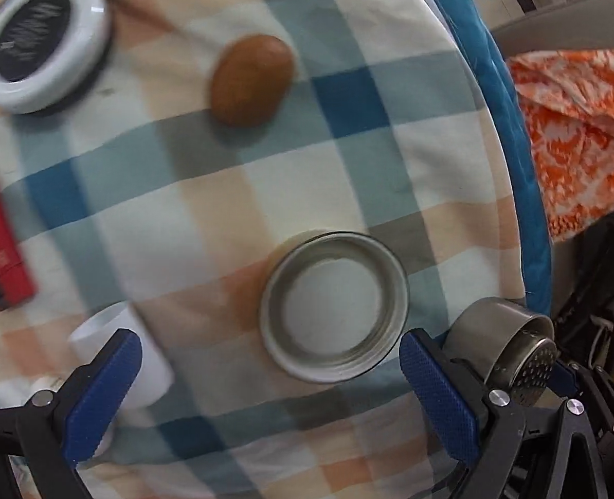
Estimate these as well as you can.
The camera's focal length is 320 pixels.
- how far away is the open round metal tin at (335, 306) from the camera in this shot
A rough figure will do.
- 0.14m.
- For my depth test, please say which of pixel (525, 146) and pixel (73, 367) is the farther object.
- Pixel (525, 146).
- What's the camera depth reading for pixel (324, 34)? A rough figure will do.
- 0.12m.
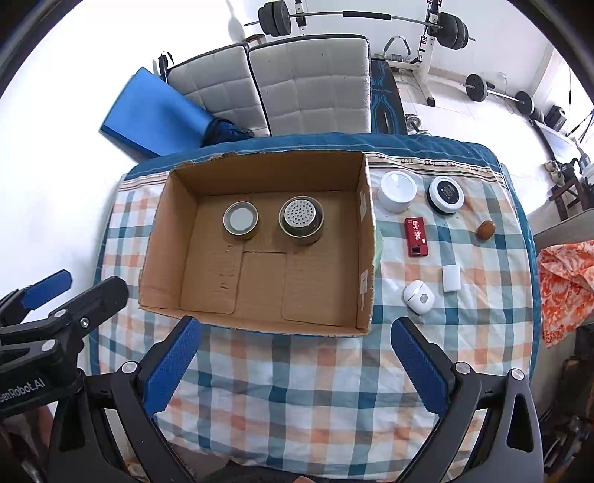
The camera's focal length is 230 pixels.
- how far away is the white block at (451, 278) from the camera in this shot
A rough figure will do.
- 0.30m.
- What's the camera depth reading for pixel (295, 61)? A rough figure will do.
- 0.53m.
